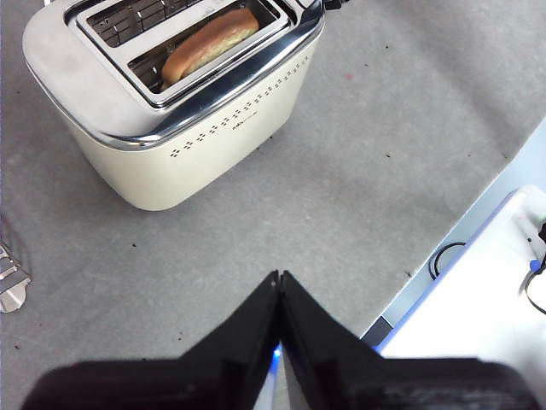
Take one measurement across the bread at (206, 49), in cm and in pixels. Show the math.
Actual size: about 2.8 cm
Endpoints: (196, 32), (213, 59)
Apparent size = sqrt((213 - 196)^2 + (59 - 32)^2) = 32 px
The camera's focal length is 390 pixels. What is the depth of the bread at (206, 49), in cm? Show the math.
Distance from the camera = focal length * actual size / apparent size = 390 * 2.8 / 32 = 34.1 cm
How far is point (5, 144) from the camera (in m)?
0.450
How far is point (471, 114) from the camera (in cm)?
58.5
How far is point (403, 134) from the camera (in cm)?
55.3
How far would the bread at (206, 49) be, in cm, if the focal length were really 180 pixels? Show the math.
Distance from the camera = focal length * actual size / apparent size = 180 * 2.8 / 32 = 15.7 cm
